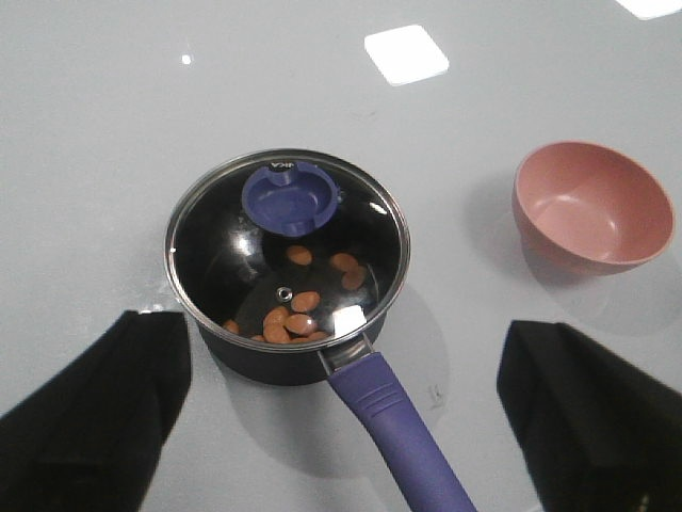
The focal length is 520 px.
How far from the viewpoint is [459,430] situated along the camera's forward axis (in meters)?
0.387

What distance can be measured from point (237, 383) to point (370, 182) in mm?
183

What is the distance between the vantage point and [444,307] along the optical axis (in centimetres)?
44.2

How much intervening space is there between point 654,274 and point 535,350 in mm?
458

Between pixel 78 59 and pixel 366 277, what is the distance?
42.4 cm

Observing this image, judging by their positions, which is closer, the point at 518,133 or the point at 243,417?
the point at 243,417

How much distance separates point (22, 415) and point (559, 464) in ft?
0.263

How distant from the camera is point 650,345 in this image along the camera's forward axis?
1.434 ft

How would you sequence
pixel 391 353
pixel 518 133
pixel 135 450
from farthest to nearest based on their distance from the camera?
pixel 518 133 → pixel 391 353 → pixel 135 450

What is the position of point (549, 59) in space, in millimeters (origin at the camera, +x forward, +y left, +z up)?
(658, -259, 216)

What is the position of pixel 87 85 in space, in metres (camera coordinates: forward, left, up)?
(0.572, 0.276, 0.159)

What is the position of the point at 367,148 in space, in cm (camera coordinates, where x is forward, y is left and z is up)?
(54.7, -2.6, 8.8)

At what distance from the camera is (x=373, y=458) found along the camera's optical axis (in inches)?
14.66

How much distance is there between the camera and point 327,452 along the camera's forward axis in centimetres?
37.3

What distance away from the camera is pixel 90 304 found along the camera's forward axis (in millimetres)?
426

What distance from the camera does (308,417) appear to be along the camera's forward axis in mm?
386

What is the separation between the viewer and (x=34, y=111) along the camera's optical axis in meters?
0.544

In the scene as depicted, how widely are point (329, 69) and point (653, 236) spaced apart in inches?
14.95

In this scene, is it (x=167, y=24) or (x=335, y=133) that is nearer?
(x=335, y=133)

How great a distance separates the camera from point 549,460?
0.278 feet

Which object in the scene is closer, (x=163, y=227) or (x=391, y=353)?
(x=391, y=353)

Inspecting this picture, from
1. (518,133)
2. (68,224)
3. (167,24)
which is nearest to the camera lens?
(68,224)

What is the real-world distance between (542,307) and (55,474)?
43.6 cm
